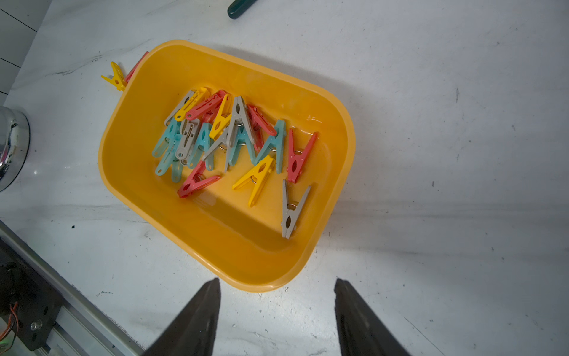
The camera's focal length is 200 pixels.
Would the yellow box at pixel (230, 234) go between two walls 100 millimetres apart? Answer in JSON. Answer: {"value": false}
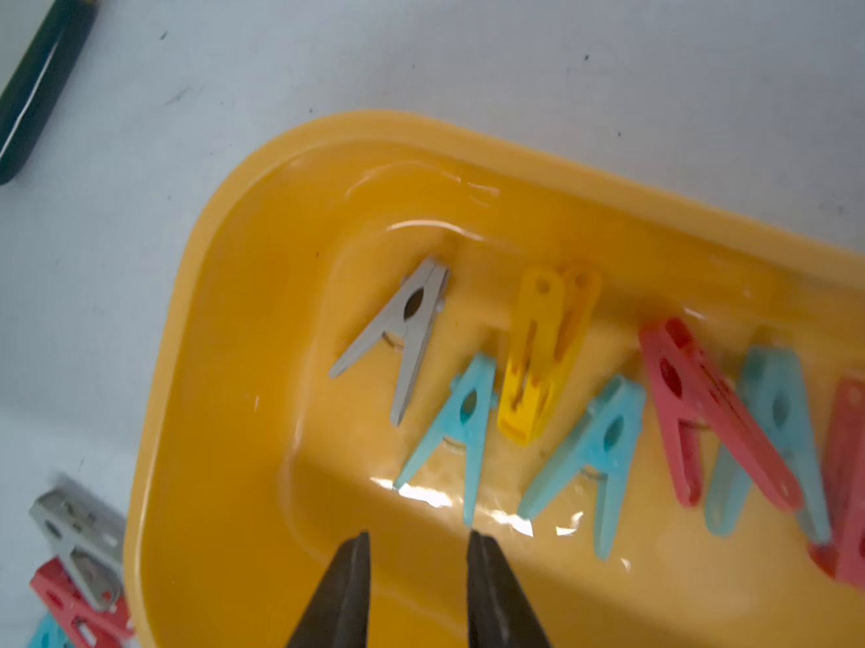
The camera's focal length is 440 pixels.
Would the yellow clothespin at pixel (555, 298) go between two walls 51 millimetres apart? Answer in JSON. Answer: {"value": true}
